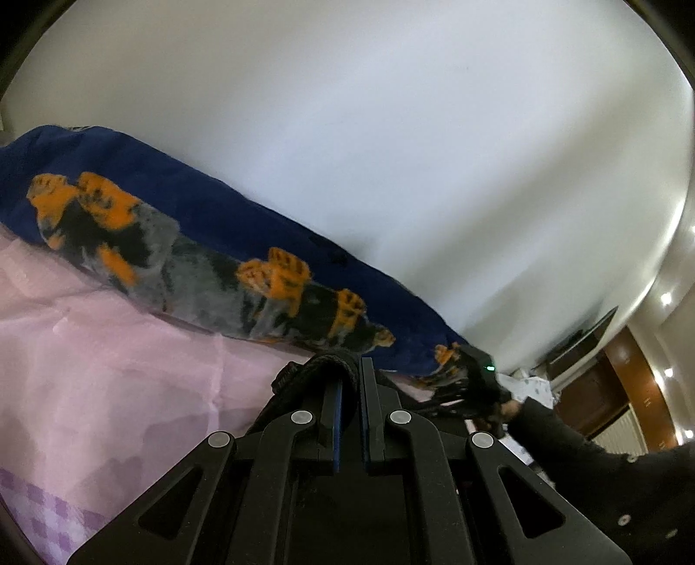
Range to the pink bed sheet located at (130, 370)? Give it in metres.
0.146 metres
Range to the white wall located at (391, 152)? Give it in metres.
0.329 metres
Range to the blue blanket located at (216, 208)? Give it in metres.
0.204 metres
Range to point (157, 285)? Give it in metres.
0.179 metres
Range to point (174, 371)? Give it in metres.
0.181 metres
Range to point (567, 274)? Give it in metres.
0.681 metres
